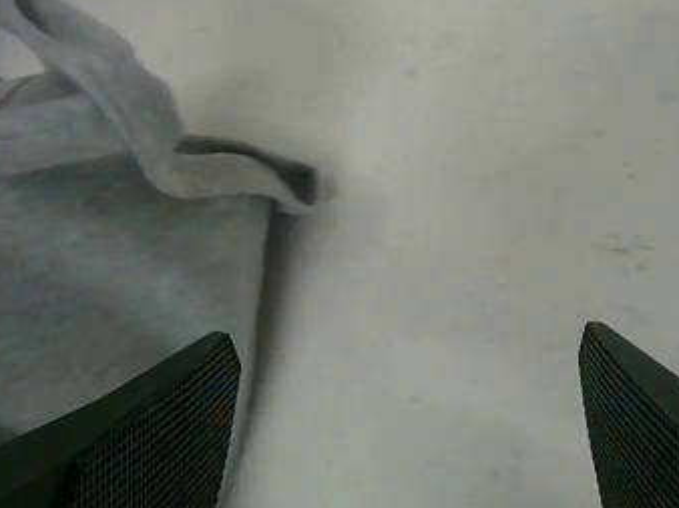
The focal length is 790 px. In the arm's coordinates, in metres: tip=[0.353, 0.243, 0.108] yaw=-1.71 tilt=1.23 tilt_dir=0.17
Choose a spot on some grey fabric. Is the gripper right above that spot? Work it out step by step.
Grey fabric: at (9, 245)
Where the gripper would land: (628, 368)
Error right in the image ≈ -0.165 m
Error up in the image ≈ 0.045 m
Image right, in the arm's axes = (cos(yaw), sin(yaw)) = (cos(-1.71), sin(-1.71)) = (-0.139, -0.990)
Image up, in the arm's axes = (-sin(yaw), cos(yaw)) = (0.990, -0.139)
Move = error right · image right + error up · image up = -0.165 · (-0.139, -0.990) + 0.045 · (0.990, -0.139) = (0.067, 0.157) m
Target = tip + move = (0.353, 0.243) + (0.067, 0.157) = (0.420, 0.400) m
Length of the move = √(0.067² + 0.157²) = 0.171 m
Lined up (within 0.02 m)? 0.171 ≥ 0.02, so no
